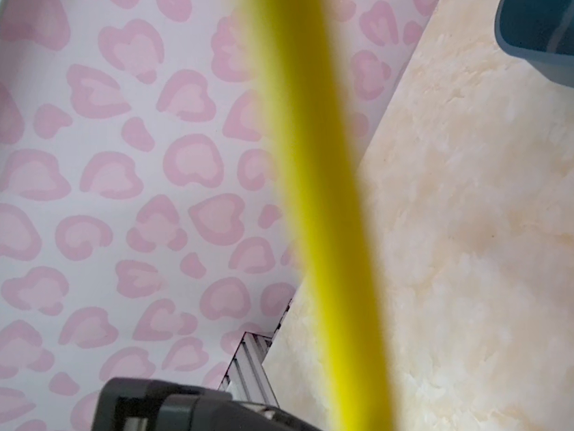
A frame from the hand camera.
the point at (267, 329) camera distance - 775 mm
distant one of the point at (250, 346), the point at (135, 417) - the point at (250, 346)
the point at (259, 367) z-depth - 681 mm
